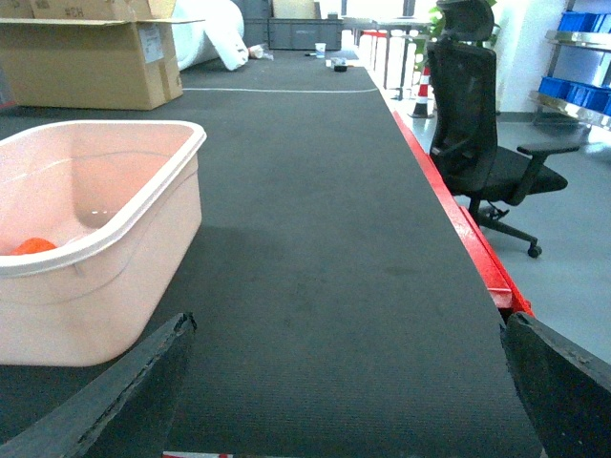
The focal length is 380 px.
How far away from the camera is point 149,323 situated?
399mm

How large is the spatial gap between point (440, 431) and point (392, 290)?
0.558ft

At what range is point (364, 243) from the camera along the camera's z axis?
1.777 feet

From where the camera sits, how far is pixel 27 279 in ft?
0.867

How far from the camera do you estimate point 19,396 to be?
13.02 inches

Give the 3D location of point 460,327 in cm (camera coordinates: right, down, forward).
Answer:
(15.6, 9.5, 40.1)

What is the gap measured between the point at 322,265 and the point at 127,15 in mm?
1082

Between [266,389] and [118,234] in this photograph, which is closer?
[118,234]

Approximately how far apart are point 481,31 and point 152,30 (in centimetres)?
113.1

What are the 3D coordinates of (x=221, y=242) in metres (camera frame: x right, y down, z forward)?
(-0.127, 0.007, 0.539)

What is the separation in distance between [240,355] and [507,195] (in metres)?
1.602

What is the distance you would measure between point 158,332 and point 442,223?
21.97 inches

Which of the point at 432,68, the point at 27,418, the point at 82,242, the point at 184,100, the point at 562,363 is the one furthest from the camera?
the point at 432,68

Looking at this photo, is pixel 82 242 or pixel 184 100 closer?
pixel 82 242

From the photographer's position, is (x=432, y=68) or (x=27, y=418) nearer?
(x=27, y=418)

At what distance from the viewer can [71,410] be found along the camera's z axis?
0.226 ft

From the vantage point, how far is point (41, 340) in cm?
31.4

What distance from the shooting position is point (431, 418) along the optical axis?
0.320 metres

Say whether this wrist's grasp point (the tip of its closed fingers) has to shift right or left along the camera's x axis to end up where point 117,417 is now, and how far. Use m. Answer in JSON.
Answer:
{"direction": "left", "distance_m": 0.046}

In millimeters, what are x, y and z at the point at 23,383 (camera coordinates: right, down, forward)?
(-257, 130, 340)

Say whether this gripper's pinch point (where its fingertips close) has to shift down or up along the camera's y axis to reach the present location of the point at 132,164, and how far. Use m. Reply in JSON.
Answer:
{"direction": "up", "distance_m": 0.126}

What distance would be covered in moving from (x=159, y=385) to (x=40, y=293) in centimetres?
25.0

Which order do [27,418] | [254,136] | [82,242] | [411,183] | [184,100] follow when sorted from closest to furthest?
1. [82,242]
2. [27,418]
3. [411,183]
4. [254,136]
5. [184,100]

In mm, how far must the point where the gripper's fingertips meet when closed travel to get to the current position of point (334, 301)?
337

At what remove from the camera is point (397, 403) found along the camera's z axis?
330mm

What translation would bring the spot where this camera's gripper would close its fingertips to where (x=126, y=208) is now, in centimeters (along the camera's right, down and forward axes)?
(-16.0, -4.7, 20.9)

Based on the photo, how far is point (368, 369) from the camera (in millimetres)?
358
